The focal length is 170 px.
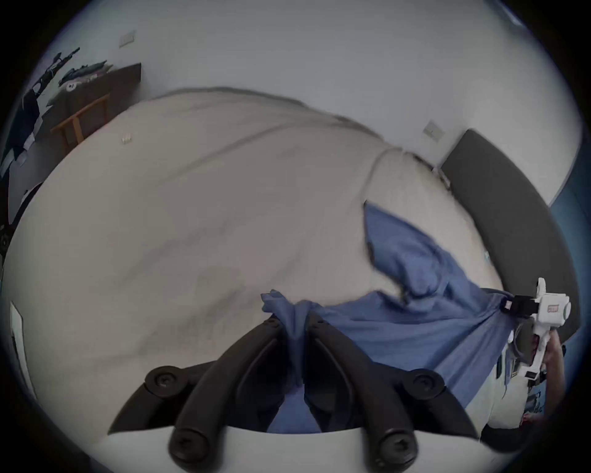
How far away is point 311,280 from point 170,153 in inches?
14.61

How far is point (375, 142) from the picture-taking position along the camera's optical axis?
76.1 cm

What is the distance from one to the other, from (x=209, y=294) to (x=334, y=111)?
3.574 feet

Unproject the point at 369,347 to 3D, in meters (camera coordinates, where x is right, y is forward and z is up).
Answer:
(0.086, 0.168, -0.130)

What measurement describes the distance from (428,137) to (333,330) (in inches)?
55.15

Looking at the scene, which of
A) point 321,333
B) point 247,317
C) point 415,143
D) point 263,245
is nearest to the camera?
point 321,333

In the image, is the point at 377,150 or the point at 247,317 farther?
the point at 377,150

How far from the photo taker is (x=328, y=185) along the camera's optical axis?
35.1 centimetres

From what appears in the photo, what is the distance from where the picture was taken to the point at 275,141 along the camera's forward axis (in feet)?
1.325

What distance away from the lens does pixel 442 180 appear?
92.4cm

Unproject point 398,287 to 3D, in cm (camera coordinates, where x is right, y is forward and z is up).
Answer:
(17.0, 25.2, -8.4)

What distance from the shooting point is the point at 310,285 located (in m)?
0.213

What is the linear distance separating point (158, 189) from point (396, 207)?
0.517 metres

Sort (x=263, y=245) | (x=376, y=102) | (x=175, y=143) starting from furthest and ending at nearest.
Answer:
(x=376, y=102), (x=175, y=143), (x=263, y=245)

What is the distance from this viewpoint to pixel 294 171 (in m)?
0.345

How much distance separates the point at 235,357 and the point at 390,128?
1269 millimetres

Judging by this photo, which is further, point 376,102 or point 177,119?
point 376,102

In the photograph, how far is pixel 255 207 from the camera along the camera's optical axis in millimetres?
258

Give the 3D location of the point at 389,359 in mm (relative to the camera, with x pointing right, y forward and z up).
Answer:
(116, 163, -153)

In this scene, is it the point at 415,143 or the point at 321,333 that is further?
the point at 415,143

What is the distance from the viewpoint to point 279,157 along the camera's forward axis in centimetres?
36.0

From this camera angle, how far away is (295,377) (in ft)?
0.281

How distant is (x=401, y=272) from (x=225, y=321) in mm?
271
